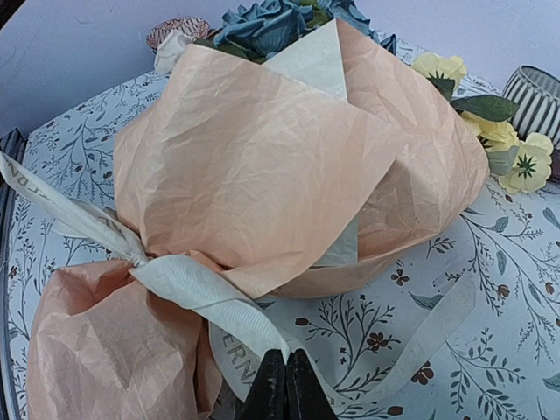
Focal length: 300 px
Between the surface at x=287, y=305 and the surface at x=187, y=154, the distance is twelve centimetres.
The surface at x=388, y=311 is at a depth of eighteen centimetres.
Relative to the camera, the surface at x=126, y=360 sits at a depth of nine centimetres.
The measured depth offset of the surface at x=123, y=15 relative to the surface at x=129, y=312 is thirty centimetres.
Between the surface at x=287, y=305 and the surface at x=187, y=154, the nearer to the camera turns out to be the surface at x=187, y=154.
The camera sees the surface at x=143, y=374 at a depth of nine centimetres.
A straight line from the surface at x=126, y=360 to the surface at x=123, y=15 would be fifty-six centimetres long.
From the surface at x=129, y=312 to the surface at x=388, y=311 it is fifteen centimetres.
